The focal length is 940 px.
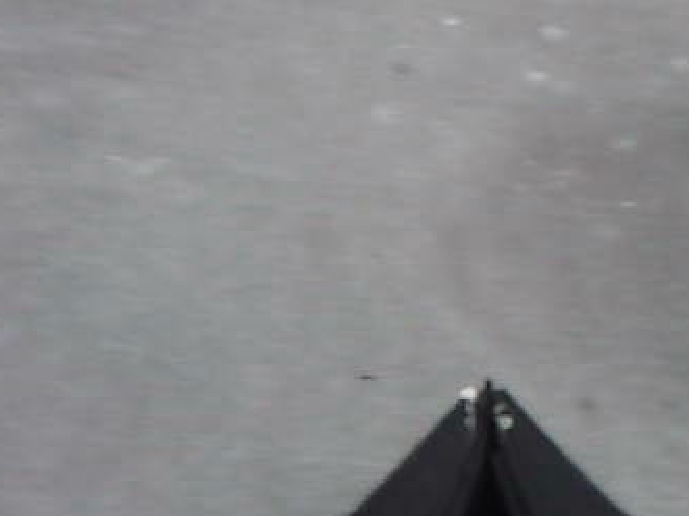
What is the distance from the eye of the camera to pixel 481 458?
11.0cm

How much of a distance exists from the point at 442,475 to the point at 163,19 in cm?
47.4

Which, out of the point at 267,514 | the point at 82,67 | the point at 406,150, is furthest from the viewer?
the point at 82,67

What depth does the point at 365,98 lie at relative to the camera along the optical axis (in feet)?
1.578

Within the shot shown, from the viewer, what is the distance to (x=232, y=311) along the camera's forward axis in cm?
33.9

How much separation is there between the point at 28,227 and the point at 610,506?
313 millimetres

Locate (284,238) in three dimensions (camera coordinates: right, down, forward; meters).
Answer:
(-0.023, -0.008, 0.376)

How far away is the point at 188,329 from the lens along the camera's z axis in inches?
12.97

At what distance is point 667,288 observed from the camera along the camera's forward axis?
36.3 cm

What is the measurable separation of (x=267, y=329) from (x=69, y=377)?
6.3 cm

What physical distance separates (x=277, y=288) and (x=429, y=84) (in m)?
0.196

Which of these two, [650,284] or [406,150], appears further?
[406,150]

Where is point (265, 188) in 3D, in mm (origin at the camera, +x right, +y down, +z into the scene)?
(-33, -29, 405)

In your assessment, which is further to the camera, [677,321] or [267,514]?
[677,321]

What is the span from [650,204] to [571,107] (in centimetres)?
9.7

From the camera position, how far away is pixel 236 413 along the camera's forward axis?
300mm

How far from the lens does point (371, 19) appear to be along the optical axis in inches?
22.26

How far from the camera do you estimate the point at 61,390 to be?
11.98 inches

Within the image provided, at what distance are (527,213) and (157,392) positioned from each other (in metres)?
0.178

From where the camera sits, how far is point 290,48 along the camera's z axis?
521 millimetres

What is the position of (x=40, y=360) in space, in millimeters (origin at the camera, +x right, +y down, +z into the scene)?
(-93, 32, 314)

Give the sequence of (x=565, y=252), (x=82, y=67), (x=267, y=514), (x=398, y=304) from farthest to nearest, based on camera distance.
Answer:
(x=82, y=67) → (x=565, y=252) → (x=398, y=304) → (x=267, y=514)

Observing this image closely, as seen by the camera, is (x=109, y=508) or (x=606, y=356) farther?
(x=606, y=356)
